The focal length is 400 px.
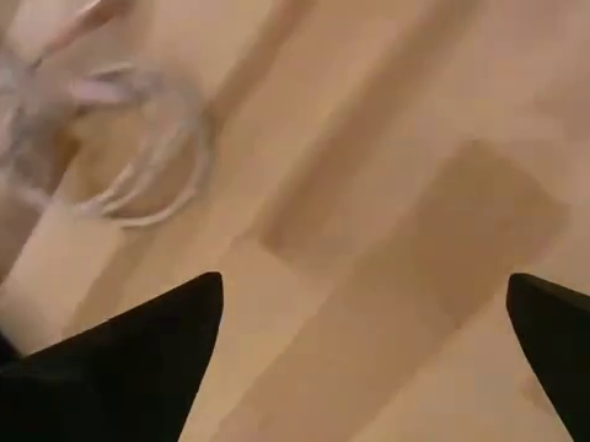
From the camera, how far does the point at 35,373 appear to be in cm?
5.7

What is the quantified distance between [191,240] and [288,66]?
83 mm

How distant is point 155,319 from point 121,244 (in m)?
0.124

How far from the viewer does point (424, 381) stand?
145 mm

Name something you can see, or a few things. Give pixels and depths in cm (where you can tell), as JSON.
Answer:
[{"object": "pale cord", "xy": [108, 160]}, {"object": "table", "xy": [416, 184], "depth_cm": 14.1}]

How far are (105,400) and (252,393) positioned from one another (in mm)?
116

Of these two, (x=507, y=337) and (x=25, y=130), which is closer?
(x=507, y=337)

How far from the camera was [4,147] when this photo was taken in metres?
0.209

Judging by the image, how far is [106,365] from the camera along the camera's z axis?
6.4 centimetres

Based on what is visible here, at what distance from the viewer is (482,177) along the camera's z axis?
0.439 feet

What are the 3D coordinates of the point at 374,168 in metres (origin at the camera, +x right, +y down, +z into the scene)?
(0.030, -0.019, 0.146)

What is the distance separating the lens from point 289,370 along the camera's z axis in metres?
0.164

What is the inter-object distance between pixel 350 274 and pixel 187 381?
0.252ft

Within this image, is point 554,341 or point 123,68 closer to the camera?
point 554,341

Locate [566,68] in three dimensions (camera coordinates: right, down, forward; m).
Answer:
(0.087, -0.049, 0.122)

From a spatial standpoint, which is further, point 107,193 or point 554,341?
point 107,193

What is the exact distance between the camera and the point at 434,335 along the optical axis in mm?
143

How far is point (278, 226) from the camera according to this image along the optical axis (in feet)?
0.529
